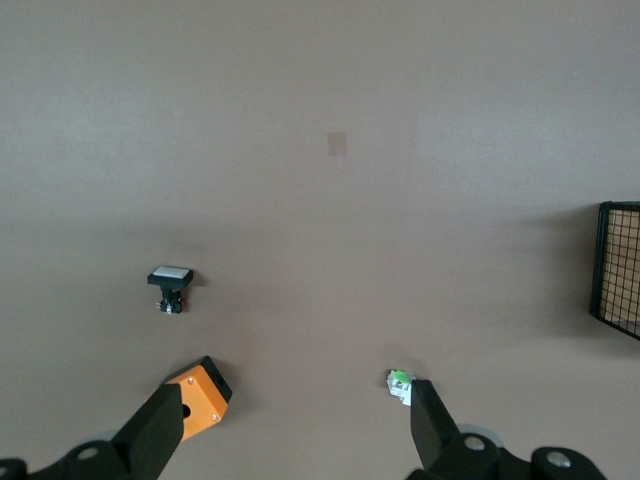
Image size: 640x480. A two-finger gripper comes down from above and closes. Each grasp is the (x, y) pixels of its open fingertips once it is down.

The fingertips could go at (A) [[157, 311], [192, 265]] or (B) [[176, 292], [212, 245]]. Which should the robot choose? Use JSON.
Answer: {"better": "A", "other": "finger_hits_object"}

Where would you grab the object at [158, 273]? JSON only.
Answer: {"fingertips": [[156, 312], [191, 262]]}

